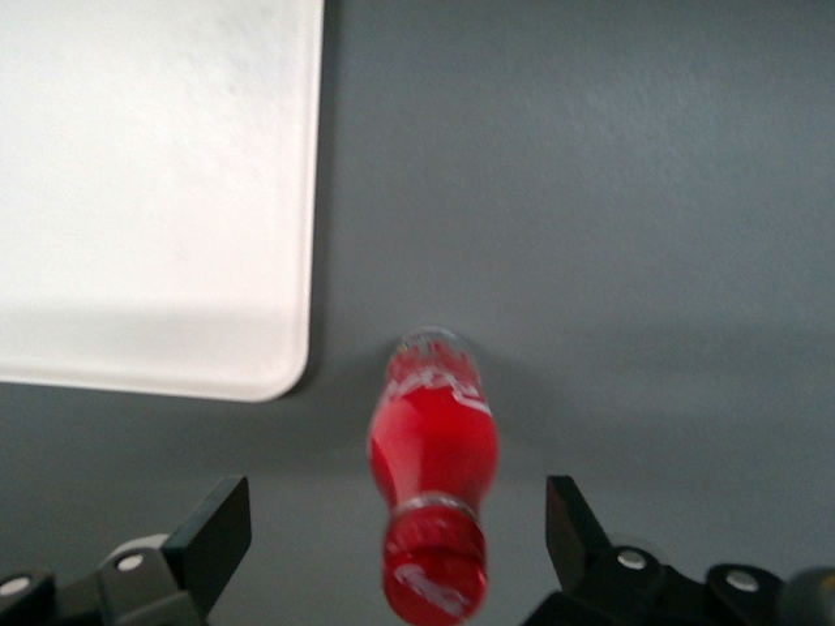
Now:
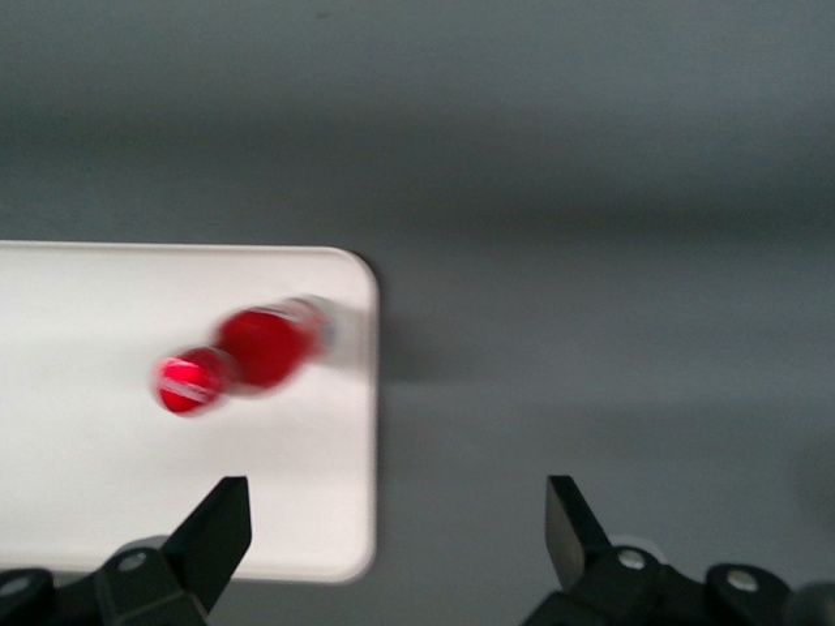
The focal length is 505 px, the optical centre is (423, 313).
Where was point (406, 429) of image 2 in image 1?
[391, 195]
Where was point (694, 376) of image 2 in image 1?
[803, 142]
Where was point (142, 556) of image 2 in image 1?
on the gripper
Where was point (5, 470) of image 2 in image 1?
out of view
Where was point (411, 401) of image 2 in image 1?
[401, 152]
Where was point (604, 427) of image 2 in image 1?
[670, 209]
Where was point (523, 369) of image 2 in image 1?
[566, 114]
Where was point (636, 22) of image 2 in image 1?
out of view
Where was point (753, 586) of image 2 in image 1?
on the gripper
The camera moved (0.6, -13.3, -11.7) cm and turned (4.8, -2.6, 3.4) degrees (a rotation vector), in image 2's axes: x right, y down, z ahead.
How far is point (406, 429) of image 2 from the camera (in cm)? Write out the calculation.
In image 1: (391, 195)
Lens distortion: small
Corrected for the turn = (391, 195) rotated by (-4.8, 2.6, -3.4) degrees = (409, 240)
Parallax in y = 240 - 429 = -189 px
Pixels from centre = 240 - 313 = -73 px
Depth = (focal length × move down - pixels from centre × move ahead) / parallax = (505 × (-13.3) - (-73) × (-11.7)) / (-189) = (-6716.5 - 854.1) / (-189) = -7570.6 / (-189) = 40.1 cm
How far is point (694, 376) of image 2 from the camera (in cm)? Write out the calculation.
In image 1: (803, 142)
Lens distortion: small
Corrected for the turn = (803, 142) rotated by (-4.8, 2.6, -3.4) degrees = (819, 160)
Parallax in y = 160 - 376 = -216 px
Pixels from centre = 160 - 313 = -153 px
Depth = (focal length × move down - pixels from centre × move ahead) / parallax = (505 × (-13.3) - (-153) × (-11.7)) / (-216) = (-6716.5 - 1790.1) / (-216) = -8506.6 / (-216) = 39.4 cm
